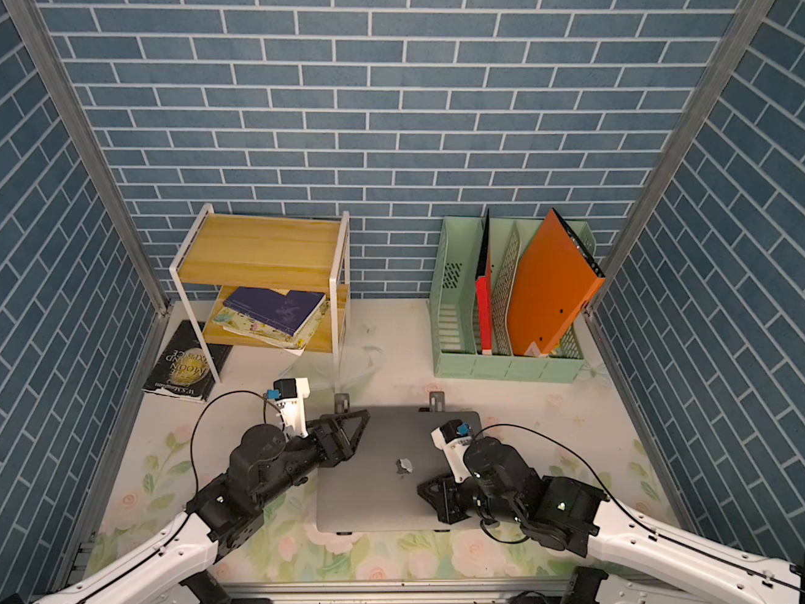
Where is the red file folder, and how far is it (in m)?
(483, 275), 0.864 m
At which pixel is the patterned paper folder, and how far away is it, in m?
(511, 251), 1.066 m
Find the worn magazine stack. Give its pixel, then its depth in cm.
(226, 317), 96.5 cm
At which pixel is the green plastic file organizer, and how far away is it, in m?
(512, 299), 1.049 m
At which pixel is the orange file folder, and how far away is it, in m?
(568, 281), 0.878 m
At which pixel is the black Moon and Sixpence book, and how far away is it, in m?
(182, 366), 1.073 m
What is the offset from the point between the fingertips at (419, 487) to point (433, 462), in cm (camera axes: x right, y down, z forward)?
3.7, -2.0, 8.3
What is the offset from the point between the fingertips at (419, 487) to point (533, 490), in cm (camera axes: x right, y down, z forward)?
12.5, -5.5, -17.8
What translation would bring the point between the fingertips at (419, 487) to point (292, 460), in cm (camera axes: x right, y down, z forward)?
-19.8, -8.0, -12.6
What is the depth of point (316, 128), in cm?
90.4
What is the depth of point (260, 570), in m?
0.808
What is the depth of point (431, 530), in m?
0.846
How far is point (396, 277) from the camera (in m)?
1.202
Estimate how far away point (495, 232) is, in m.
1.045
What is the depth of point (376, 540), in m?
0.839
